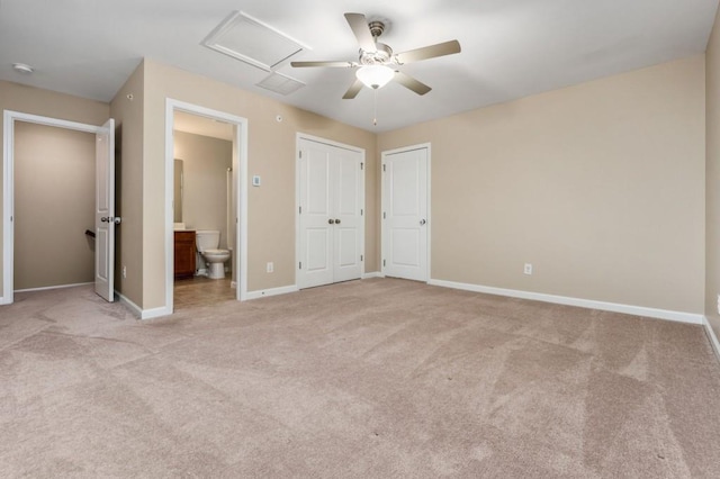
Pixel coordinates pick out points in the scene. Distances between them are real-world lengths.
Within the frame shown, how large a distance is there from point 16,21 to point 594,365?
4.84m

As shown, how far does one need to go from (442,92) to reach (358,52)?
1313 millimetres

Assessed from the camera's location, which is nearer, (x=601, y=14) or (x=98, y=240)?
(x=601, y=14)

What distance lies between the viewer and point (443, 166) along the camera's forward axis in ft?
15.6

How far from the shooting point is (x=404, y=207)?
208 inches

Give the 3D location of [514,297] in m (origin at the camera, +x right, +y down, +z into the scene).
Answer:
(1.91, 0.71, 4.03)

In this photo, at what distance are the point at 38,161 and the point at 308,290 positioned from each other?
4.01m

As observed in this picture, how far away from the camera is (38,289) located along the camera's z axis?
4355 millimetres

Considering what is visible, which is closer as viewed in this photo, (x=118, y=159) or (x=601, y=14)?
(x=601, y=14)

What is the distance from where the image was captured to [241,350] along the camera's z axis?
2303mm

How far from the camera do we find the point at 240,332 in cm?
269

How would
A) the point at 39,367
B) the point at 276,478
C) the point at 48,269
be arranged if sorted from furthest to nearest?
the point at 48,269 > the point at 39,367 > the point at 276,478

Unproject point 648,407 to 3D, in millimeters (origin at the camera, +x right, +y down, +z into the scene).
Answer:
(1412, 823, 1598)

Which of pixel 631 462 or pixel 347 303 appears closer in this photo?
pixel 631 462

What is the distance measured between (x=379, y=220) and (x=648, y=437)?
4489 mm

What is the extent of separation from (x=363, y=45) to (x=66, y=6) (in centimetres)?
216

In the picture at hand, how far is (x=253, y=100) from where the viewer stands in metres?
3.90

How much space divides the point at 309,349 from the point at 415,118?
3746 mm

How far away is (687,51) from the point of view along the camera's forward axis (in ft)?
9.46

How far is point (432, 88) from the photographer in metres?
3.71

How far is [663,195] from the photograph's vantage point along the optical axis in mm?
3102

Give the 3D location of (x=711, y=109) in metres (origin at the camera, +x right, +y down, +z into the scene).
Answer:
(2.85, -1.05, 2.65)

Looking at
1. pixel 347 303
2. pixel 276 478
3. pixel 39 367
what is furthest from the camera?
pixel 347 303
